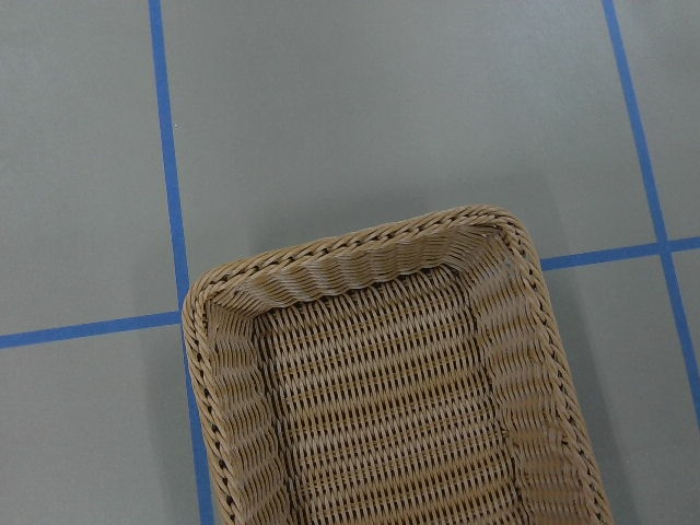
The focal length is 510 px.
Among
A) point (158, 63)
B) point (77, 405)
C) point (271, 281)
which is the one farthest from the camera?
point (158, 63)

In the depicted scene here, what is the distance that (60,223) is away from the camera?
409 millimetres

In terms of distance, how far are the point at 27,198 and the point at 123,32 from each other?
162 mm

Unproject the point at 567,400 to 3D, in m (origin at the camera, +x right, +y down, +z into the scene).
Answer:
(0.146, 0.091, 0.340)

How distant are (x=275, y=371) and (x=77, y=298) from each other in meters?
0.169

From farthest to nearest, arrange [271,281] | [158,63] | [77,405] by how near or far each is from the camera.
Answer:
[158,63] > [77,405] > [271,281]

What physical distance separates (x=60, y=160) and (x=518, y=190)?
382mm

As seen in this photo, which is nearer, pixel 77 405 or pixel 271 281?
pixel 271 281

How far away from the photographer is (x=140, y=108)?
42.5cm

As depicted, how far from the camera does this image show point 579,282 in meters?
0.423

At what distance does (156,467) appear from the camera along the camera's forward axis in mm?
388

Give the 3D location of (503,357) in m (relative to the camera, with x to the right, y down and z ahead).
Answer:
(0.114, 0.069, 0.378)

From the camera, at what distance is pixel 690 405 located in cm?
41.5

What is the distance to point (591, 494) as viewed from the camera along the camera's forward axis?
333 mm

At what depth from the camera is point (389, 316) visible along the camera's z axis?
1.295 feet

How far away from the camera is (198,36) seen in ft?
1.430

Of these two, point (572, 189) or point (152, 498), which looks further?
point (572, 189)

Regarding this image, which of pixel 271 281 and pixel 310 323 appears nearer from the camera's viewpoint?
pixel 271 281

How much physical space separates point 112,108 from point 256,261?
0.202 m

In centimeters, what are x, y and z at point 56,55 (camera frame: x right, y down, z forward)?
(-24.8, -17.7, 42.7)

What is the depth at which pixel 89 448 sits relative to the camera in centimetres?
38.7

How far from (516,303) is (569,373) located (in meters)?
0.057

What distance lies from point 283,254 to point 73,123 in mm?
227
